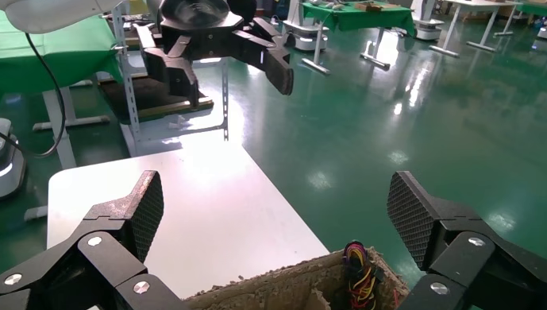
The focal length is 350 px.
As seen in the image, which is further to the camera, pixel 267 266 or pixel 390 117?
pixel 390 117

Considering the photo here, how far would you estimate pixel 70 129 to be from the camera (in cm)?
213.7

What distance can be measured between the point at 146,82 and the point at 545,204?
8.097 feet

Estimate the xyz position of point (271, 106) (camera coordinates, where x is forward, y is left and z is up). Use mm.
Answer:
(3010, 20, 415)

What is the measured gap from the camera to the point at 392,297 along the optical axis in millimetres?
406

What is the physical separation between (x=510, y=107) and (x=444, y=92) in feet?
1.865

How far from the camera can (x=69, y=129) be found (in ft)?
6.971

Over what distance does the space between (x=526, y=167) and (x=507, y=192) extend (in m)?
0.411

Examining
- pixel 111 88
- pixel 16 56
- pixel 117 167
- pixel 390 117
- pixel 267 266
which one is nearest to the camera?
pixel 267 266

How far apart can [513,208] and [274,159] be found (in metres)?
1.448

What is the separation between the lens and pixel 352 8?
3.387 m

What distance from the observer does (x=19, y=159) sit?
1.809 m

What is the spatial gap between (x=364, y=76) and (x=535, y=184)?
6.156 feet

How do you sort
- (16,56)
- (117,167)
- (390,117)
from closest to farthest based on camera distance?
1. (117,167)
2. (16,56)
3. (390,117)

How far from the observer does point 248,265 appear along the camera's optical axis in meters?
0.724

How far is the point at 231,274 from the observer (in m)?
0.698

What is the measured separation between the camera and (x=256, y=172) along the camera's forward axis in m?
1.007

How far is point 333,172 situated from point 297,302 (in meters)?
1.877

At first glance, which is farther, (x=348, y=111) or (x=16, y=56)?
(x=348, y=111)

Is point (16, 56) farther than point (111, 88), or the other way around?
point (111, 88)

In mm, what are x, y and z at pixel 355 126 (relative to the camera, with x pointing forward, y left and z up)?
(2795, -642, 223)

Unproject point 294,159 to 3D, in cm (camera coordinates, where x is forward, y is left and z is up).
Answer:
(236.0, -13.5, -3.0)

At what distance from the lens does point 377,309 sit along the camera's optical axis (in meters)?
0.423
